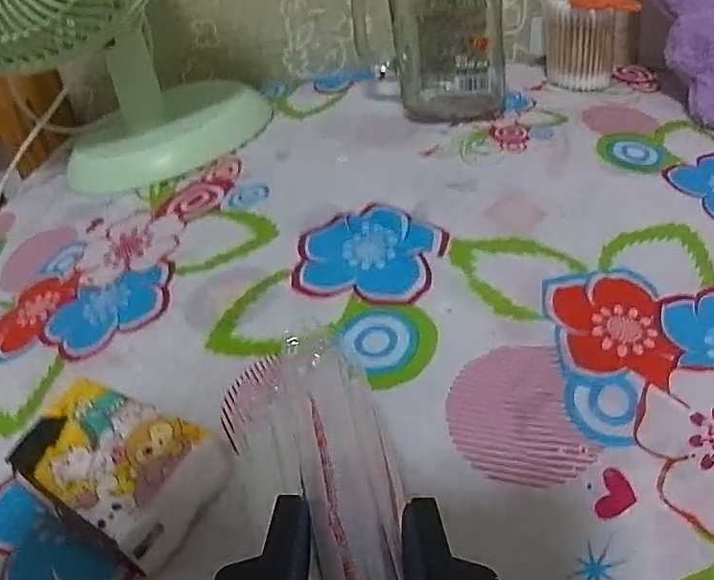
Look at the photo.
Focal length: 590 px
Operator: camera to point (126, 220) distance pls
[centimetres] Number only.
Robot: 36.1
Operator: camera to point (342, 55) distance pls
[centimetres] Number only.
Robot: 51.3
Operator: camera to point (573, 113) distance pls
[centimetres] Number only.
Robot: 39.2
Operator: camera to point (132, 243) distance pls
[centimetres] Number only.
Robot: 33.5
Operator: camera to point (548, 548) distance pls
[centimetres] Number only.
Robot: 15.7
